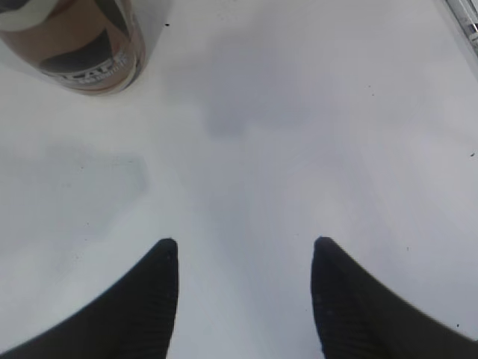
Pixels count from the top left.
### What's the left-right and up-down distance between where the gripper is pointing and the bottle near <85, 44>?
Left: 6.4 centimetres; up: 6.6 centimetres.

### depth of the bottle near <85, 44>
About 14.8 centimetres.

